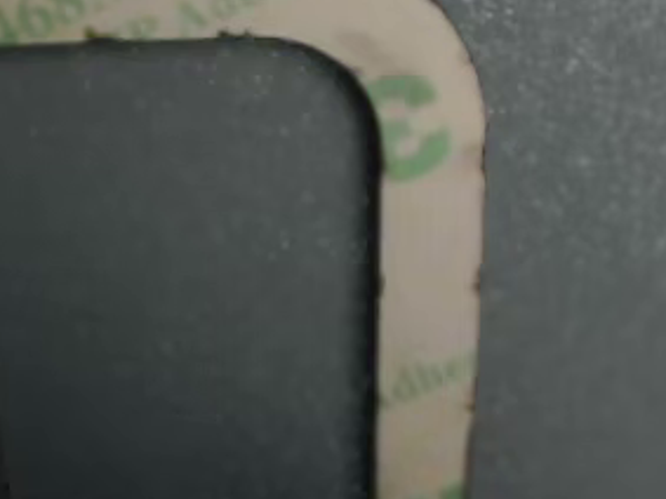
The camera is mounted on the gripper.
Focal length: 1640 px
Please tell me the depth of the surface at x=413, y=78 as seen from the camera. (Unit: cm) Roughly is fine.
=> I'd say 17 centimeters.
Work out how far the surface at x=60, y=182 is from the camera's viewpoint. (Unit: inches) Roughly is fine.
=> 7 inches.
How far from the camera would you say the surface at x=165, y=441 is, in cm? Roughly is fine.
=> Maybe 19 centimeters.
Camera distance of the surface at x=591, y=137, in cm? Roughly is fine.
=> 17 centimeters or so.
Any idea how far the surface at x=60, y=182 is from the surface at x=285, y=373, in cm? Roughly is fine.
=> About 3 centimeters, straight-line.
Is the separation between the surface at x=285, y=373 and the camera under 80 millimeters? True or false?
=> false
